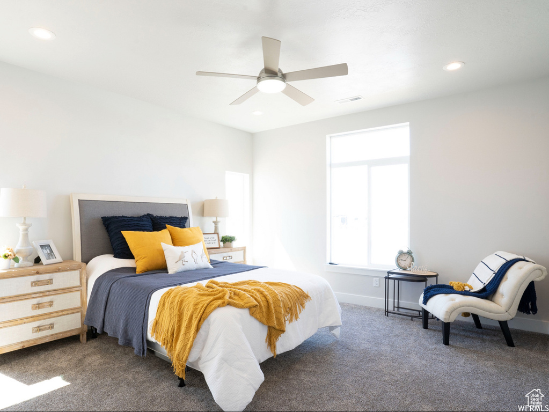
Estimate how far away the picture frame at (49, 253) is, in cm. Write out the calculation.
Edges: (32, 242), (62, 261)
Physical size ≈ 34.0 cm
Size in pixels = √((62 − 32)² + (261 − 242)²) = 36 px
Focal length ≈ 340 px
Depth = focal length × physical size / size in pixels = 340 × 34.0 / 36 = 321.1 cm
